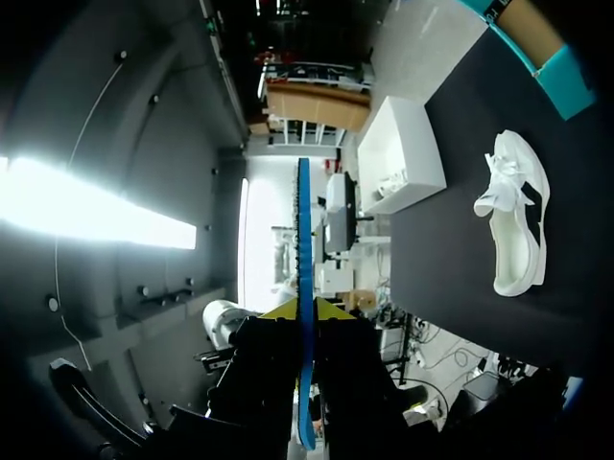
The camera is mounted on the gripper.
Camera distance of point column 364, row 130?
Approximately 3.41 metres

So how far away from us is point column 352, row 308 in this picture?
Approximately 2.94 metres

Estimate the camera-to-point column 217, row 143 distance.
Approximately 4.68 metres

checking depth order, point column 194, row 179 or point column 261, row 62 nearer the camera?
Point column 261, row 62

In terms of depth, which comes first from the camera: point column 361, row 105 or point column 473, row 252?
Point column 473, row 252

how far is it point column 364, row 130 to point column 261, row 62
Approximately 2.22 metres

